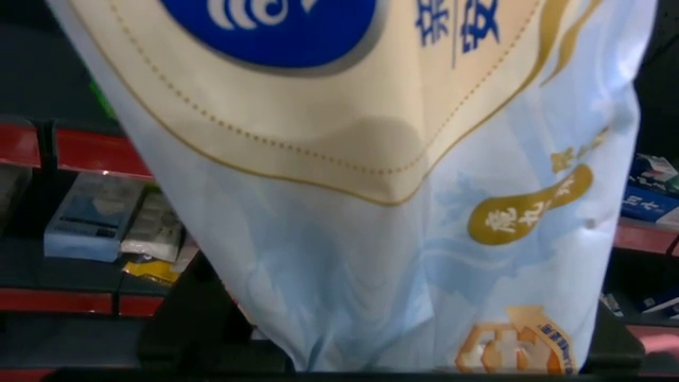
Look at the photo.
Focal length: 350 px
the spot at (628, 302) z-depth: 100.2 cm
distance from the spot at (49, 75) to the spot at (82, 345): 83.3 cm
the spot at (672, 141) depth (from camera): 82.4 cm
